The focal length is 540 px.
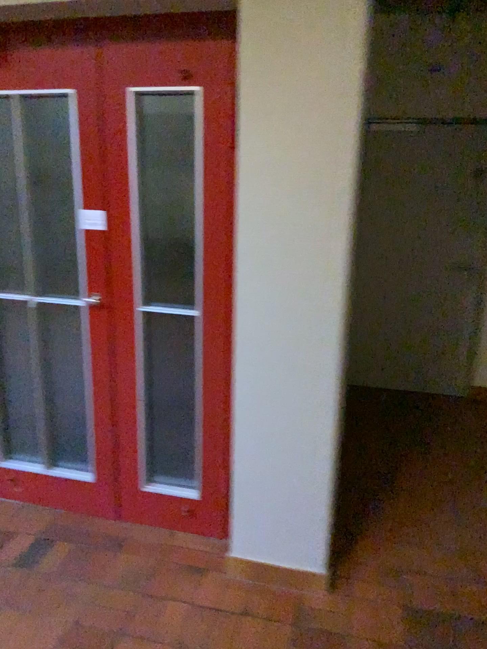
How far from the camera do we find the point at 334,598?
7.10 feet

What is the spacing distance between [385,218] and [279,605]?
286cm

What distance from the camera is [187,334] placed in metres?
2.32

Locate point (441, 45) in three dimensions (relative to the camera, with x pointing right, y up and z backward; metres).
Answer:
(1.37, 1.87, -3.71)

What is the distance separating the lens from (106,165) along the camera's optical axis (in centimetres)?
220

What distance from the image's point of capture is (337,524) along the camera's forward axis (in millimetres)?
2611

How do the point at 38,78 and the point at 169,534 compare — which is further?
the point at 169,534

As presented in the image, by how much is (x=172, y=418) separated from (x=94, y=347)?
48 centimetres

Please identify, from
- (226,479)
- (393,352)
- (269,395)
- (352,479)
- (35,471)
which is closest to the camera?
(269,395)

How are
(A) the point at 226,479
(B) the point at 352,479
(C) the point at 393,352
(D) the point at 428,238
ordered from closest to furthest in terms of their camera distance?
(A) the point at 226,479
(B) the point at 352,479
(D) the point at 428,238
(C) the point at 393,352

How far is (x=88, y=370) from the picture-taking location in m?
2.45

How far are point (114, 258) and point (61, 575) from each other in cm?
134

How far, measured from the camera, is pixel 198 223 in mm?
2172

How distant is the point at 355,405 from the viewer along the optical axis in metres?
4.05

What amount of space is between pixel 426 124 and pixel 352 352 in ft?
5.86

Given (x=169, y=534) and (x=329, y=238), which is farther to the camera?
(x=169, y=534)

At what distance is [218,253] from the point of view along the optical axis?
209 cm

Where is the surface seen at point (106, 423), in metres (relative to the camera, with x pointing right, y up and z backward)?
(-0.63, -0.49, -2.50)

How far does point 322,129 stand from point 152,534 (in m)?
1.91

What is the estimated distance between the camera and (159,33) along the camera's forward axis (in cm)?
202

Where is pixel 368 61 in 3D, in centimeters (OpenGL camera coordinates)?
(88, 180, -380)

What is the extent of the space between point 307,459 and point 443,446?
172 centimetres

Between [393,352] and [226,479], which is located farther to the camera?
[393,352]
